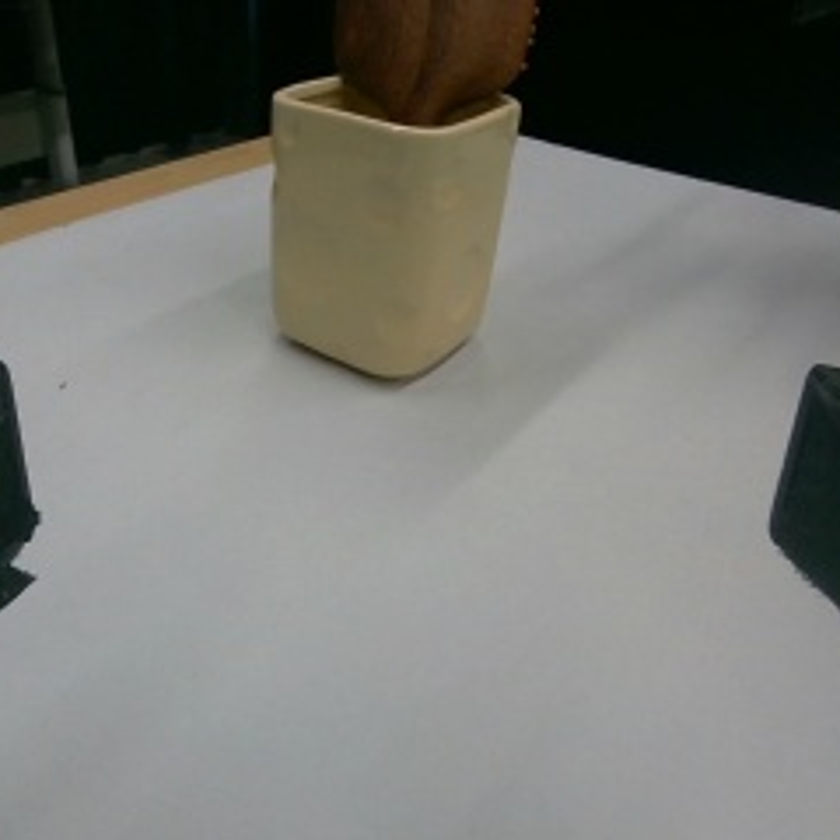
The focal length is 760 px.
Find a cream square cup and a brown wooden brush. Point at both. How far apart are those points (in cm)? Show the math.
Cream square cup: pixel (390, 225), depth: about 28.5 cm
Brown wooden brush: pixel (435, 50), depth: about 28.6 cm
Gap across the image: about 6.9 cm
Depth gap = 28.6 - 28.5 = 0.1 cm
Distance = sqrt(gap across the image^2 + depth gap^2) = sqrt(6.9^2 + 0.1^2) = 6.9 cm
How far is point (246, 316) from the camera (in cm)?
37.7
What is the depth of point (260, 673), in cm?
20.7
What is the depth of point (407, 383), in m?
0.334
